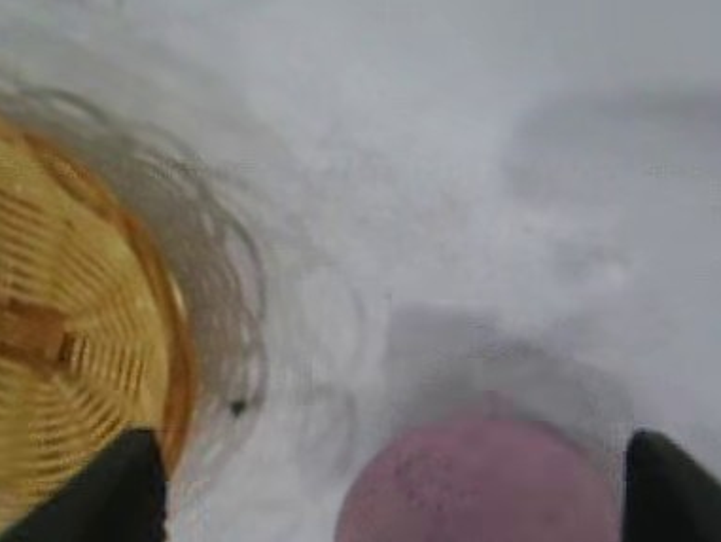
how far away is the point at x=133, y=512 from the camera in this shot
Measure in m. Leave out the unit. 0.108
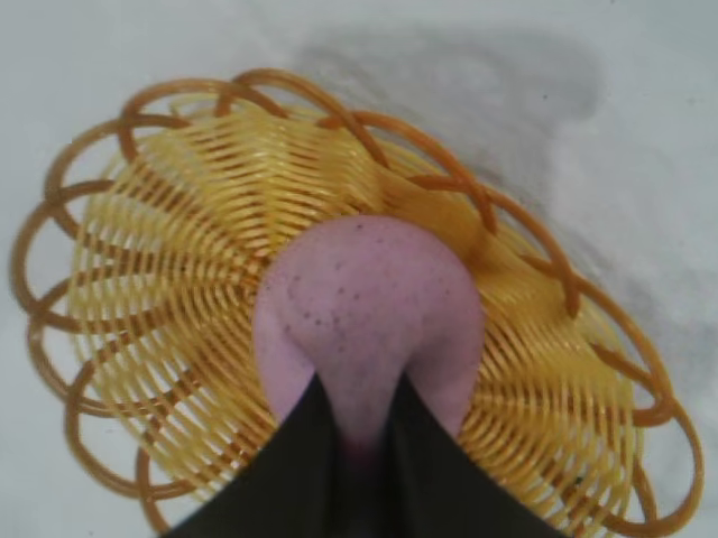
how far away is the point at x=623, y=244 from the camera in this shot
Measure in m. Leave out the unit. 0.163
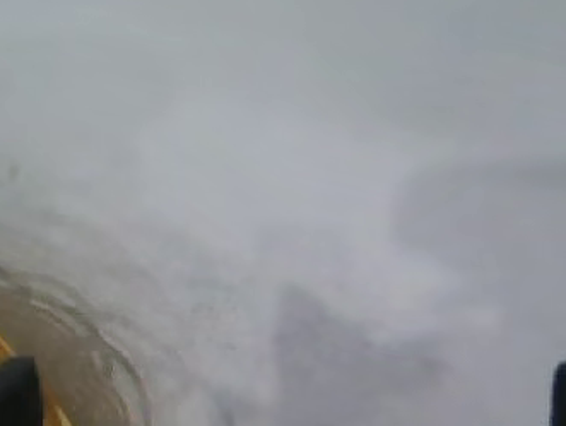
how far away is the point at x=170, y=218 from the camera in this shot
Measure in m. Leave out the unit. 0.260
